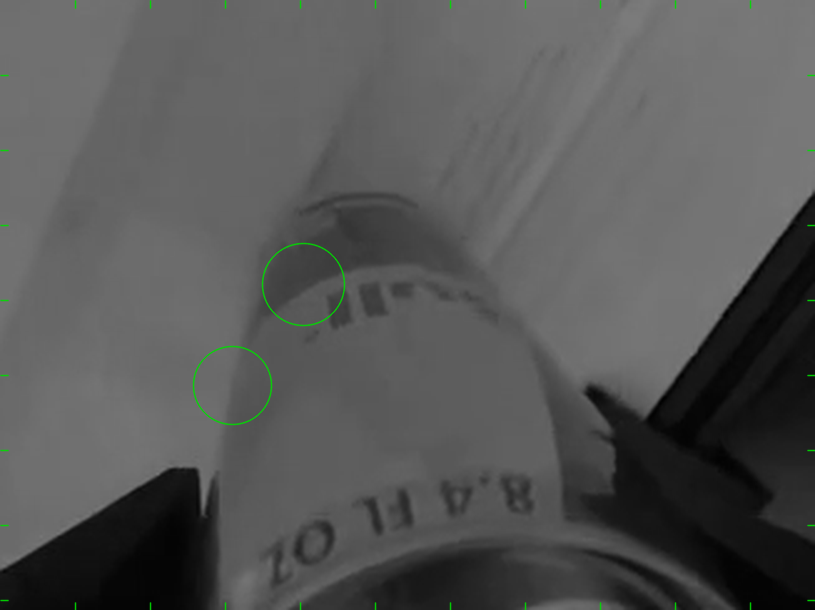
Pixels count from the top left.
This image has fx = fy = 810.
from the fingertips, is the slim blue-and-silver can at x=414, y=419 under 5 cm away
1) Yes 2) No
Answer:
1
